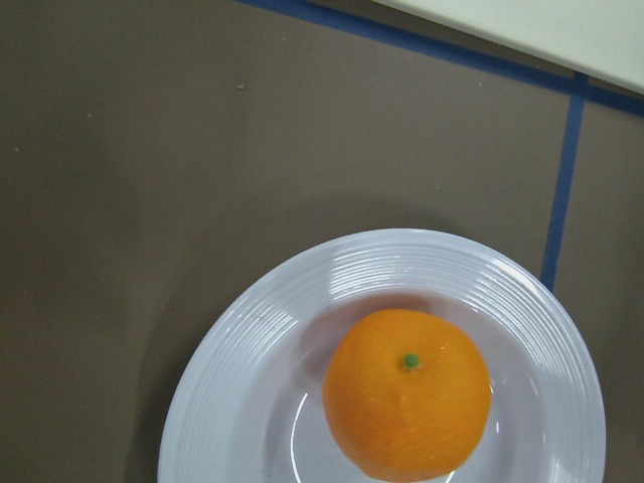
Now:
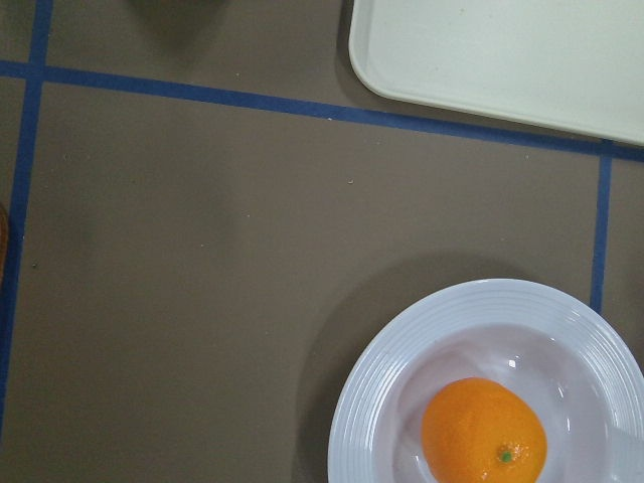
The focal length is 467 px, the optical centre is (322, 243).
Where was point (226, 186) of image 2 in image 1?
[62, 71]
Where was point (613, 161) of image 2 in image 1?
[586, 104]
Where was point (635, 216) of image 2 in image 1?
[606, 177]
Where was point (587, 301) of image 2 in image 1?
[536, 277]
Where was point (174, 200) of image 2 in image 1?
out of view
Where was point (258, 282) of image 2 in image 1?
[97, 208]
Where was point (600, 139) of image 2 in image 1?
[573, 74]
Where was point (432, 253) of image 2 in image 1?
[344, 194]
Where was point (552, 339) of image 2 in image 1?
[486, 318]
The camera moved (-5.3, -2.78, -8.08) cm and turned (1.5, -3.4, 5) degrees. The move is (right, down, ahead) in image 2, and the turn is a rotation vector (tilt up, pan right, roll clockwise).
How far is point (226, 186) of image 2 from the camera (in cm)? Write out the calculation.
Match in image 1: (62, 71)
Lens distortion: small
Corrected for the turn = (62, 71) rotated by (-1.5, 3.4, -5) degrees = (86, 111)
Parallax in x = 86 − 226 = -140 px
Pixels from centre = 86 − 322 = -236 px
Depth = (focal length × move right − pixels from centre × move ahead) ÷ parallax = (467 × (-5.3) − (-236) × (-8.08)) ÷ (-140) = (-2475.1 − 1906.88) ÷ (-140) = -4381.98 ÷ (-140) = 31.3 cm
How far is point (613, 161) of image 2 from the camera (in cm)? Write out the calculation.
Match in image 1: (586, 104)
Lens distortion: small
Corrected for the turn = (586, 104) rotated by (-1.5, 3.4, -5) degrees = (608, 88)
Parallax in y = 88 − 161 = -73 px
Pixels from centre = 88 − 243 = -155 px
Depth = (focal length × move down − pixels from centre × move ahead) ÷ parallax = (467 × (-2.78) − (-155) × (-8.08)) ÷ (-73) = (-1298.26 − 1252.4) ÷ (-73) = -2550.66 ÷ (-73) = 34.9 cm
